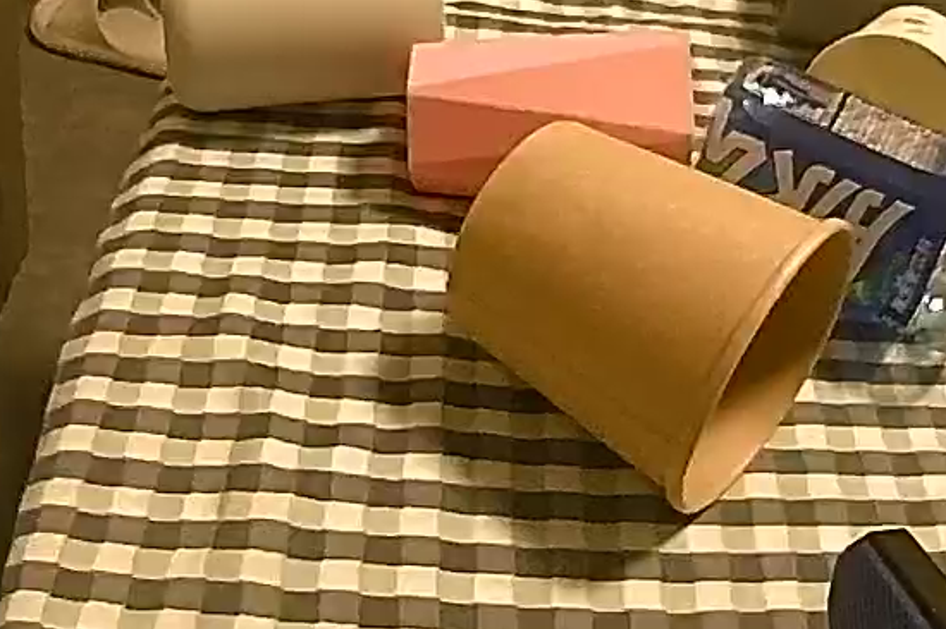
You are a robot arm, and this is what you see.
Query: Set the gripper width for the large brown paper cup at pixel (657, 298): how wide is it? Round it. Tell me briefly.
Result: It's about 0.07m across.
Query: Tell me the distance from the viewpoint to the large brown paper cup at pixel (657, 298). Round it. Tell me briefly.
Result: Close to 0.25m.
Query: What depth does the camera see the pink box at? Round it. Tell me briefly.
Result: 0.35m or so.
